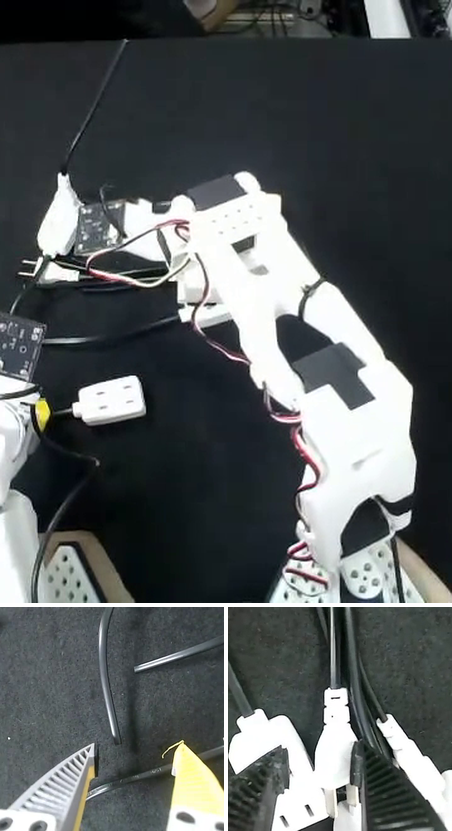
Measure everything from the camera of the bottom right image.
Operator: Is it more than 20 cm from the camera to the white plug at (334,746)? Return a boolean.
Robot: false
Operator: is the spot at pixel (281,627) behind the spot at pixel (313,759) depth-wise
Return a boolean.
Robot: false
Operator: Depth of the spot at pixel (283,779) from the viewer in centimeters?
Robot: 12.0
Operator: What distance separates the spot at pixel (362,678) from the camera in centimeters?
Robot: 12.9
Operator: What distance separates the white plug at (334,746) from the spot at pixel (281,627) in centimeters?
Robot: 5.2
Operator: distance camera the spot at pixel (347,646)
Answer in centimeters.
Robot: 12.0
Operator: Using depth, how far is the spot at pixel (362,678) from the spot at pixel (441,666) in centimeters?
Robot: 3.5
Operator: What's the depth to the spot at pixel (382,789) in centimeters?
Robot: 10.0
